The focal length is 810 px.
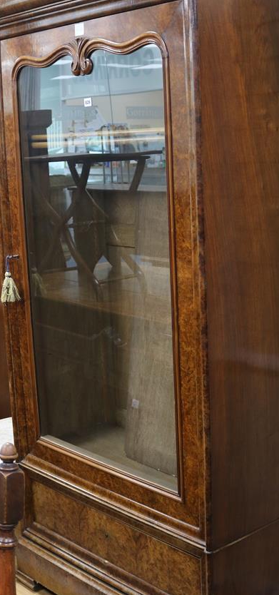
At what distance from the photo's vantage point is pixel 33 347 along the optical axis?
253 cm

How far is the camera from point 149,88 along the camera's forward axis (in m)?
1.99

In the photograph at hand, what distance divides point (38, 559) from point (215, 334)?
1145 millimetres

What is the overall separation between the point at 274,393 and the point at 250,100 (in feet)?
2.50

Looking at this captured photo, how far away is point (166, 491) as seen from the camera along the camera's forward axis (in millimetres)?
2133

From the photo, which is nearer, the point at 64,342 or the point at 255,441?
the point at 255,441

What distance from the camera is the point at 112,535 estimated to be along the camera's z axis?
2343mm

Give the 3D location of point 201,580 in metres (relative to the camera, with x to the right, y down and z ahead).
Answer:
(0.16, 0.72, 2.06)

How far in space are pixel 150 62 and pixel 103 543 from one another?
1.38 m

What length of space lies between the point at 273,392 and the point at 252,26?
93 centimetres

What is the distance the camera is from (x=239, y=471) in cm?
207

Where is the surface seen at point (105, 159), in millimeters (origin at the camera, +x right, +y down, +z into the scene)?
(-94, -385, 2249)

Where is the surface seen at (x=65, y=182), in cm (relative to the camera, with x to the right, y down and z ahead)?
(-22, -34, 238)

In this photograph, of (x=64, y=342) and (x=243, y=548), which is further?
(x=64, y=342)

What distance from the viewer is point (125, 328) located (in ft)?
7.74

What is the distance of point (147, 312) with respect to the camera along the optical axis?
2.22 meters

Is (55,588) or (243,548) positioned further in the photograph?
(55,588)

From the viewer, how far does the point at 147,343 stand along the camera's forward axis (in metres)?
2.25

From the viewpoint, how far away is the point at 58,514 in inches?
101

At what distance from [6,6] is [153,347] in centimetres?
107

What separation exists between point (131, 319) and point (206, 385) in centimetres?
43
